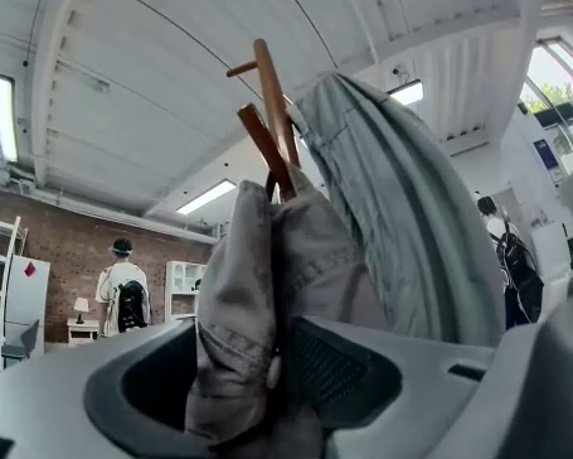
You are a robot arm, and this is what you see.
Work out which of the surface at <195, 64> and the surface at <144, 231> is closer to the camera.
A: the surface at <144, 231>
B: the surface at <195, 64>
B

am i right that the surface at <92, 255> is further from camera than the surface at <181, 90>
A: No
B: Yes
B

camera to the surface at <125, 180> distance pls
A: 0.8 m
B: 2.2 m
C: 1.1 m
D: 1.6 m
B

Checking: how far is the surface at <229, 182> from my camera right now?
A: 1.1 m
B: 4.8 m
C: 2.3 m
C

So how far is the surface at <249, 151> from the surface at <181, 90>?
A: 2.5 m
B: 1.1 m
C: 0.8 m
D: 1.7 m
B

